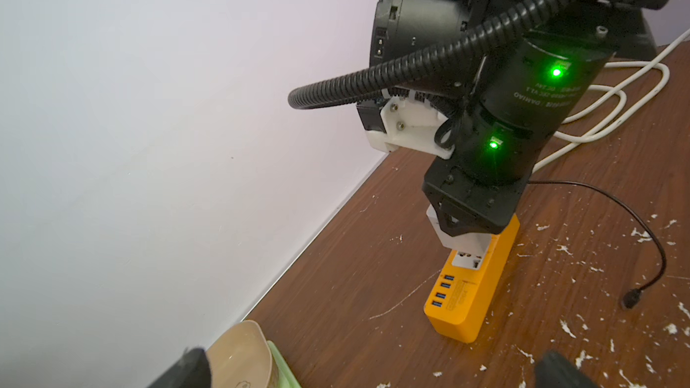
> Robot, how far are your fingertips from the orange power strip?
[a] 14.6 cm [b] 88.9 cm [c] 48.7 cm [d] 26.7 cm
d
